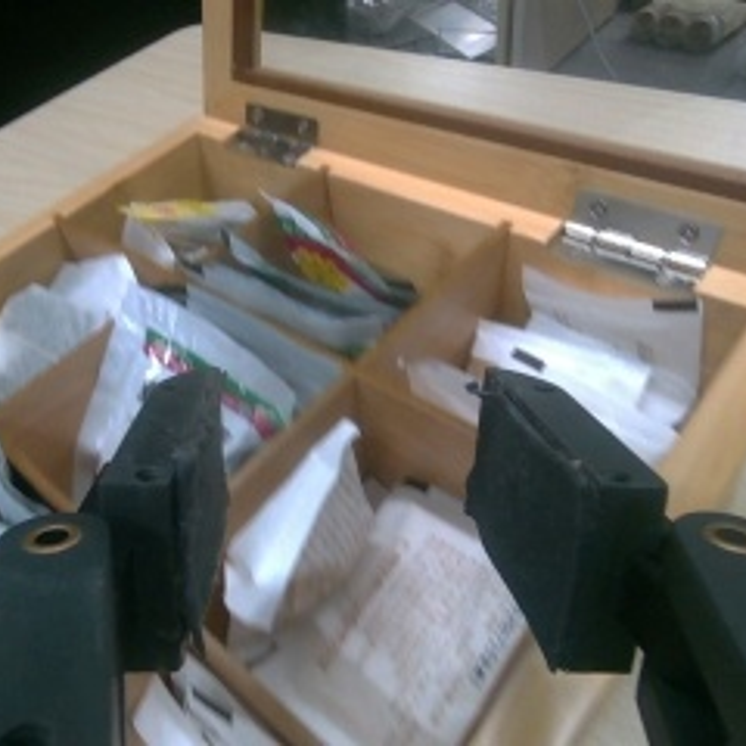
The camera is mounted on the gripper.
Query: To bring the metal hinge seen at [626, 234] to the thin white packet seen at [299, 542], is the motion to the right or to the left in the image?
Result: left
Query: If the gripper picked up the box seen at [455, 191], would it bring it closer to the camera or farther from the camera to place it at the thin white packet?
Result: closer
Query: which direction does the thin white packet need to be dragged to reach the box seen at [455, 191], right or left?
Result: right
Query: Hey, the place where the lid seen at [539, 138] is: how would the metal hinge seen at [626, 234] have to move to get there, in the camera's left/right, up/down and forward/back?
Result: 19 mm to the left / 30 mm up / 12 mm forward
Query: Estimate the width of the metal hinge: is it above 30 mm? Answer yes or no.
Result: no
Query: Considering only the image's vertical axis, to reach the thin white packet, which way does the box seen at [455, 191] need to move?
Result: down
